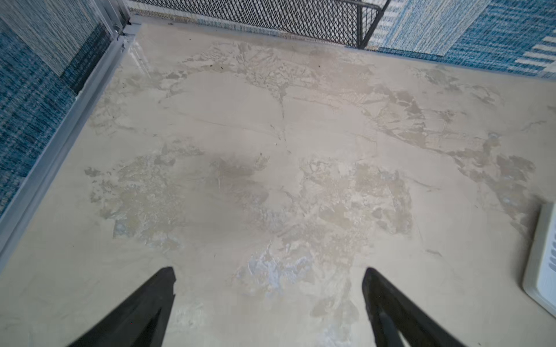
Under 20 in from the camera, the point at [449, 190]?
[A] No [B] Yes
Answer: [B] Yes
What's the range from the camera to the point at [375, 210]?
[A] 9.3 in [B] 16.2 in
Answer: [A] 9.3 in
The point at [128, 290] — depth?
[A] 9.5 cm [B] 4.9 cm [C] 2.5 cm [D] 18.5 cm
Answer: [D] 18.5 cm
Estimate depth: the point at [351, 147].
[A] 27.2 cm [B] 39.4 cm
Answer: [A] 27.2 cm
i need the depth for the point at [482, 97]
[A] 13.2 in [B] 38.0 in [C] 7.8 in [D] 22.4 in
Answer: [A] 13.2 in
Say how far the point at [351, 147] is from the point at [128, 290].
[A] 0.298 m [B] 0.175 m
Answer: [A] 0.298 m
